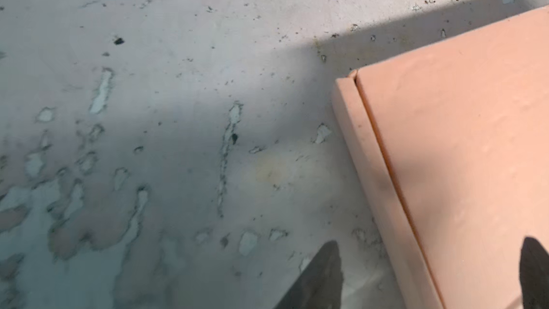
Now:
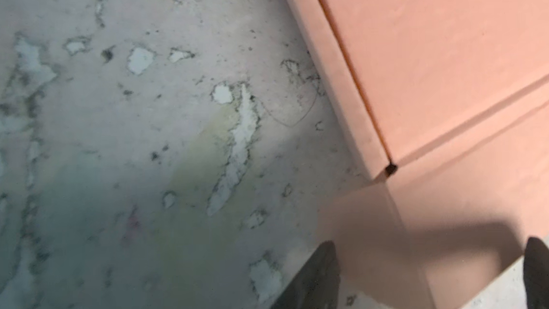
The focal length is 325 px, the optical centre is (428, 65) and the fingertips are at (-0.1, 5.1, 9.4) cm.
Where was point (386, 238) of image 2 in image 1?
out of view
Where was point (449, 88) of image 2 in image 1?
[496, 278]
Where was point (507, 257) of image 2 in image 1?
out of view
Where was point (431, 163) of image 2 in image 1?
out of view
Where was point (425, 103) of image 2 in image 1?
[479, 293]
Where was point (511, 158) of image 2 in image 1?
out of view
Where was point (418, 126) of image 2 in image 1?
out of view
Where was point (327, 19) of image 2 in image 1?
[411, 228]
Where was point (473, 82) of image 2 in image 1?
[513, 270]
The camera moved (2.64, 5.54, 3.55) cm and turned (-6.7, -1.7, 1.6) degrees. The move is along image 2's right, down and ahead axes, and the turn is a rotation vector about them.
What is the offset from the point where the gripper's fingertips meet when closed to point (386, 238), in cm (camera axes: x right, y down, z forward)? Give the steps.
Match in image 1: out of view, so can't triangulate
Estimated depth ≈ 9.4 cm
Right of the camera ≈ -1.2 cm
Down from the camera ≈ 4.6 cm
Offset = (right, down, depth) - fingertips = (-1.2, 4.6, 9.4) - (-0.1, 5.1, 9.4) = (-1.1, -0.5, 0.0) cm
Between the fingers? yes
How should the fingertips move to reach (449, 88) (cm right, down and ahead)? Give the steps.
Match in image 1: (496, 278)
Lens distortion: small, but non-square pixels can throw off triangulation
Estimated depth ≈ 9.9 cm
Right of the camera = (x - centre x) * depth / focal length = (449 - 428) * 9.9 / 325 = 0.6 cm
Down from the camera = (y - centre y) * depth / focal length = (88 - 65) * 9.9 / 325 = 0.7 cm
Offset = (right, down, depth) - fingertips = (0.6, 0.7, 9.9) - (-0.1, 5.1, 9.4) = (0.7, -4.4, 0.5) cm
Between the fingers? no
